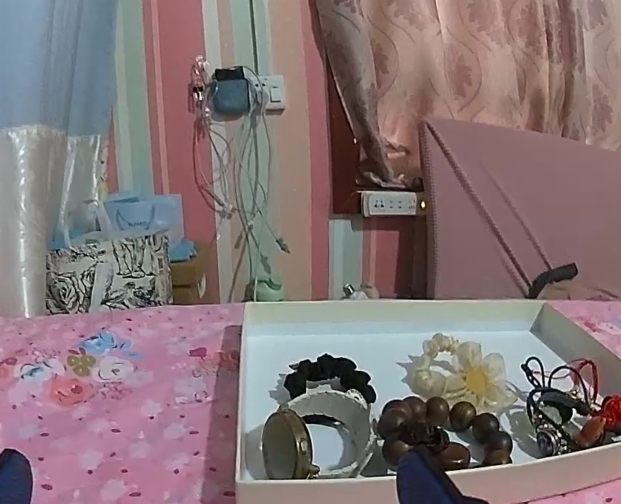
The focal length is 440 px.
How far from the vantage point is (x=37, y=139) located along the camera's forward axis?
0.50 m

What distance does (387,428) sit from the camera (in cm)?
23.3

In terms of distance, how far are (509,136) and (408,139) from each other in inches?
11.28

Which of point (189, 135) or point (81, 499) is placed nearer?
point (81, 499)

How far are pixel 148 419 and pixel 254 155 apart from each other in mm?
880

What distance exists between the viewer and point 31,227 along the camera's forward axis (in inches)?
19.83

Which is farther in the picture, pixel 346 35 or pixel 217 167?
pixel 217 167

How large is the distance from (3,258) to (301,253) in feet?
2.48

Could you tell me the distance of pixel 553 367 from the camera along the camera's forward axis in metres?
0.37

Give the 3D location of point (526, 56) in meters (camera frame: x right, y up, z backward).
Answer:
(0.653, 0.583, -1.101)

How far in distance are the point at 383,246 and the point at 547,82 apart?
0.72 metres

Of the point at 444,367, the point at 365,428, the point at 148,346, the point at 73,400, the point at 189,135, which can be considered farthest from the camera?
the point at 189,135

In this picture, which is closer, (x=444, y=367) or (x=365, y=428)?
(x=365, y=428)

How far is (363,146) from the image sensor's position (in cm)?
109.1

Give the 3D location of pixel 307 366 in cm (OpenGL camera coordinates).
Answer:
(-0.1, -8.1, -31.0)

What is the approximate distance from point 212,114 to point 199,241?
31.8 cm

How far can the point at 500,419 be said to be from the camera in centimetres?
28.8

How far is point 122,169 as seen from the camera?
1.03 m

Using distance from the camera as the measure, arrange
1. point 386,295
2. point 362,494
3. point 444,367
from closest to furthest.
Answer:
point 362,494 < point 444,367 < point 386,295

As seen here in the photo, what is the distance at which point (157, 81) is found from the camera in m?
1.00

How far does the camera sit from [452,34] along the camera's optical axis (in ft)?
3.51

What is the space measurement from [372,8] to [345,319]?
913 mm

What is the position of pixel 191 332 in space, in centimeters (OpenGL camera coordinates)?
(-11.3, -7.6, -40.9)
